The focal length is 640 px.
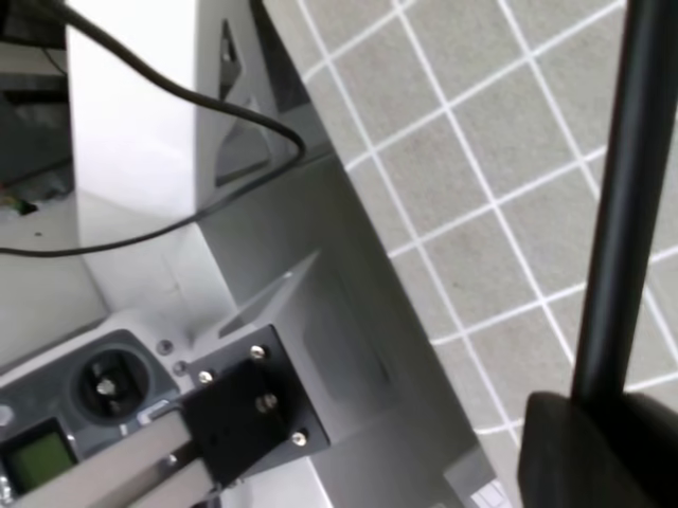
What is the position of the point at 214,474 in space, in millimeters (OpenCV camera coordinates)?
(-50, 90, 289)

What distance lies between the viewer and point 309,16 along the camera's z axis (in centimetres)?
31.1

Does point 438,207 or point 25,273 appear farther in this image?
point 25,273

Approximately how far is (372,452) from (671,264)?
1.056 feet

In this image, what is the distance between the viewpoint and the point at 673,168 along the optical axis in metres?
0.257

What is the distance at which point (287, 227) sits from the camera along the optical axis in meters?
0.542

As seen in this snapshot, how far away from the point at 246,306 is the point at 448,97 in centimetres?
24.3

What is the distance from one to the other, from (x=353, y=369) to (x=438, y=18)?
0.251 m

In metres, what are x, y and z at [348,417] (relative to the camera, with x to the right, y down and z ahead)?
(0.012, 0.085, 0.379)

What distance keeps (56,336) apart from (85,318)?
0.029 m

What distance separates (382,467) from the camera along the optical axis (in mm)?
531

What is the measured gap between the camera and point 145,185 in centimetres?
46.2

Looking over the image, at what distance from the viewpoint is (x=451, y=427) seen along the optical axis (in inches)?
24.20

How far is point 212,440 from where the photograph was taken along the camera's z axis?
297 mm

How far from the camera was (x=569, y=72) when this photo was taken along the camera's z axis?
0.265 m

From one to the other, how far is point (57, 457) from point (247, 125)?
264mm

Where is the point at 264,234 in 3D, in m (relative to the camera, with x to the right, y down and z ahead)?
(-0.051, -0.032, 0.519)

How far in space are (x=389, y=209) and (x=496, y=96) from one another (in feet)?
0.225

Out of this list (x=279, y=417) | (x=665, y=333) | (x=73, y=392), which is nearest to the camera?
(x=665, y=333)

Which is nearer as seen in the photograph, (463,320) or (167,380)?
(463,320)

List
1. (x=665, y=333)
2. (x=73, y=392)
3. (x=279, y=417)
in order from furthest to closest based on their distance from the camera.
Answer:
(x=73, y=392) > (x=279, y=417) > (x=665, y=333)

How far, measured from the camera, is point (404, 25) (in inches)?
11.49

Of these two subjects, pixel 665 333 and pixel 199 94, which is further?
pixel 199 94
